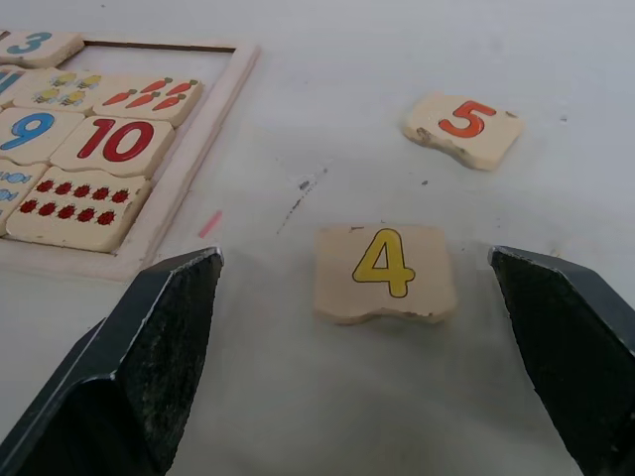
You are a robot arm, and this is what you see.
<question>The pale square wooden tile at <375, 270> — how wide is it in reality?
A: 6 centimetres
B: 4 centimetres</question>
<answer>B</answer>
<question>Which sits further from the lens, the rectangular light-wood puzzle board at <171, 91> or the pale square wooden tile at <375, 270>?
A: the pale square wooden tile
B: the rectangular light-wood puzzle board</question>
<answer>B</answer>
